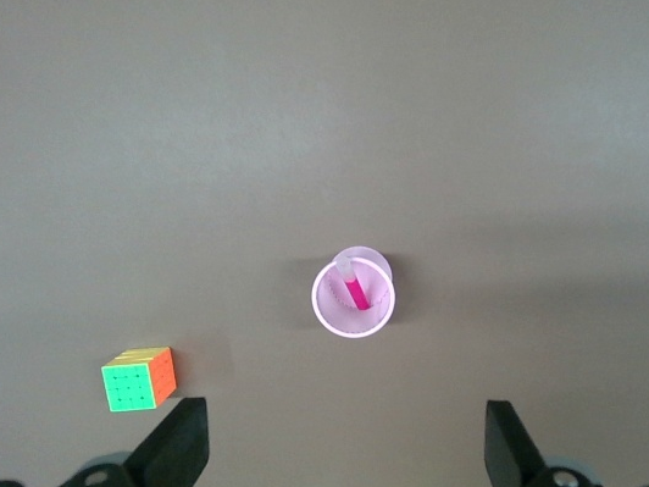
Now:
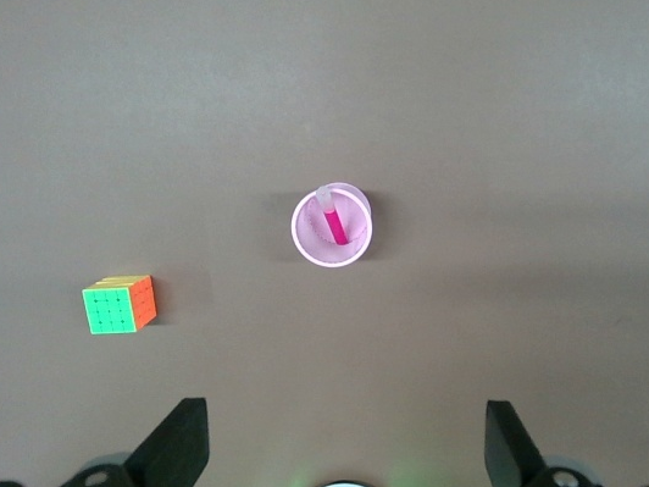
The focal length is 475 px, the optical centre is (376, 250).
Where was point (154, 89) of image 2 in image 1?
[171, 162]
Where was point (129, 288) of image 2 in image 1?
[149, 363]
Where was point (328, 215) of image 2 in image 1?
[349, 284]
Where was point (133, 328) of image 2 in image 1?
[153, 405]
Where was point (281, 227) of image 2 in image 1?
[301, 294]
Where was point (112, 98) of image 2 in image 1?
[131, 173]
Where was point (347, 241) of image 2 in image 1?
[369, 306]
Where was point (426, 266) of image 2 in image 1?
[451, 328]
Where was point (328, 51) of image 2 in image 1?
[343, 117]
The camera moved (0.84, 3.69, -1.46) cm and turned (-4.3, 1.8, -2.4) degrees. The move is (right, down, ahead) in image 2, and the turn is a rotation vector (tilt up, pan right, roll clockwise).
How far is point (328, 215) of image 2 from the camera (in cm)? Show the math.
In image 1: (349, 284)
Lens distortion: small
With the camera's turn undone = (349, 284) rotated by (4.3, -1.8, 2.4) degrees = (333, 247)
Disparity in y = 247 - 215 = 32 px
Pixels from centre = 247 - 250 = -3 px
Depth = (focal length × move down - pixels from centre × move ahead) / disparity = (475 × 3.69 - (-3) × (-1.46)) / 32 = (1752.75 - 4.38) / 32 = 1748.37 / 32 = 54.6 cm
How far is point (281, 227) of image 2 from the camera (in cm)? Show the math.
In image 1: (301, 294)
Lens distortion: small
With the camera's turn undone = (301, 294) rotated by (4.3, -1.8, 2.4) degrees = (285, 255)
Disparity in y = 255 - 227 = 28 px
Pixels from centre = 255 - 250 = 5 px
Depth = (focal length × move down - pixels from centre × move ahead) / disparity = (475 × 3.69 - 5 × (-1.46)) / 28 = (1752.75 - (-7.3)) / 28 = 1760.05 / 28 = 62.9 cm
